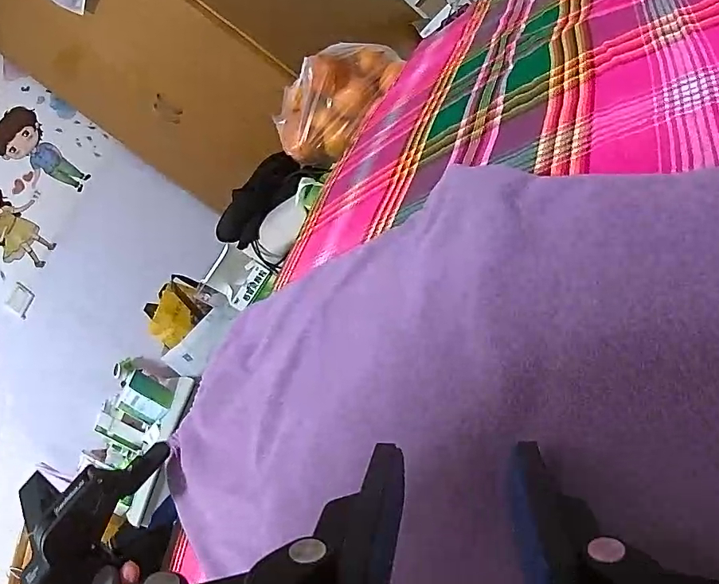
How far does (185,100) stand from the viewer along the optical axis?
127.6 centimetres

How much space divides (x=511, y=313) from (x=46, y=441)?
1653 millimetres

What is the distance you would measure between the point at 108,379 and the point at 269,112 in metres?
0.991

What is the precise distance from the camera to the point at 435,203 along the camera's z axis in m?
0.236

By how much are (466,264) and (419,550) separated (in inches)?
4.22

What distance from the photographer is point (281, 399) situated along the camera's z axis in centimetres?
27.0

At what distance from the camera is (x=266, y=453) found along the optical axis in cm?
25.5

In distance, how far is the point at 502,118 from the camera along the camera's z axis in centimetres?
26.9

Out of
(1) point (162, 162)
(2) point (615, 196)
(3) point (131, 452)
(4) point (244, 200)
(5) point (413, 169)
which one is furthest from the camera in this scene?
(1) point (162, 162)

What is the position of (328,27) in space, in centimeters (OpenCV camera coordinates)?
(-11.1, -70.3, 117.2)

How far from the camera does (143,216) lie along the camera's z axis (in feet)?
5.394

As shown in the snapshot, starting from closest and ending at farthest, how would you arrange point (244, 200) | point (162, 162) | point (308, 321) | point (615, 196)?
point (615, 196)
point (308, 321)
point (244, 200)
point (162, 162)

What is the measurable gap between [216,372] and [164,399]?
895mm

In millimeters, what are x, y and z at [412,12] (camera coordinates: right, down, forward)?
(126, -894, 1374)

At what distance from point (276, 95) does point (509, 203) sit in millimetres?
1104

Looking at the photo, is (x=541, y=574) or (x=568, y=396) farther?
(x=568, y=396)

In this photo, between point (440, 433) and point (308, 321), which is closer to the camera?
point (440, 433)

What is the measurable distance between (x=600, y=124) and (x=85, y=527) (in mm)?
422

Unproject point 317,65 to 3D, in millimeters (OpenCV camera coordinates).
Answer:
(-92, -415, 834)

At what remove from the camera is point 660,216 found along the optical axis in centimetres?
11.9

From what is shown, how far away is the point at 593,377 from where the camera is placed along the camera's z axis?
117mm

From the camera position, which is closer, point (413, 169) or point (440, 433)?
point (440, 433)

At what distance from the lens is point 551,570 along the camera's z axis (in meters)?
0.066
